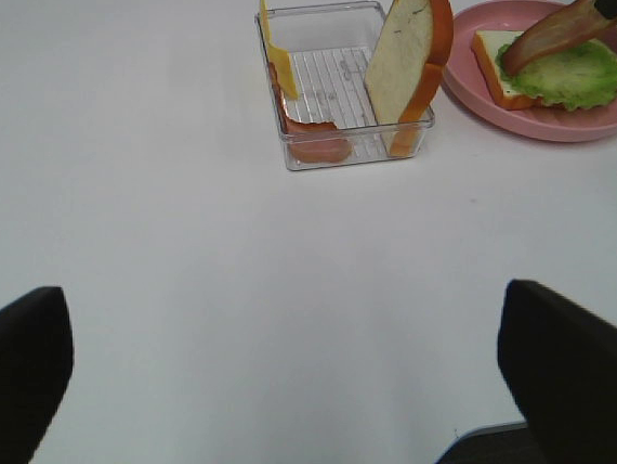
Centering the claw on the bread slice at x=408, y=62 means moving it 108 millimetres to the right and 5 millimetres up.
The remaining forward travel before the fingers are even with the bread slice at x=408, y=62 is 350 millimetres.
